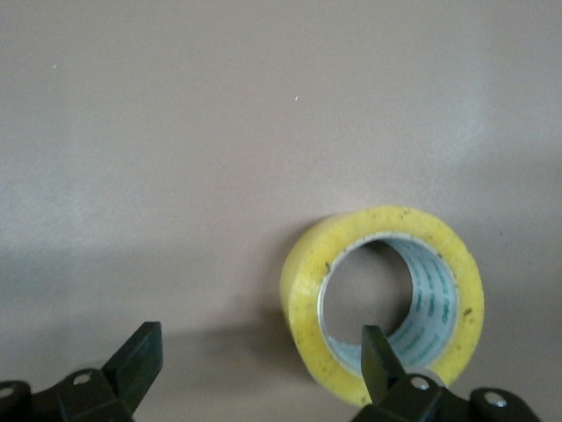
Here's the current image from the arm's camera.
Estimate the distance from the camera to the spot at (x=208, y=127).
1: 222 millimeters
2: 110 millimeters
1
I want to know how far the tape at (x=302, y=299) is from the camera.
1: 57 millimeters
2: 301 millimeters
3: 173 millimeters
4: 100 millimeters
3
How far from the camera would you say the spot at (x=207, y=140) is?
1: 222 millimeters
2: 443 millimeters
3: 885 millimeters
4: 1768 millimeters
1
How far does the camera sit from the spot at (x=226, y=374)?
1: 59 millimeters
2: 216 millimeters
3: 31 millimeters
4: 113 millimeters
2
Tell me the distance between the camera and the spot at (x=538, y=348).
1: 892 millimeters
2: 465 millimeters
3: 1714 millimeters
4: 242 millimeters
4
Range to the spot at (x=96, y=204)?
1: 450 millimeters
2: 212 millimeters
2
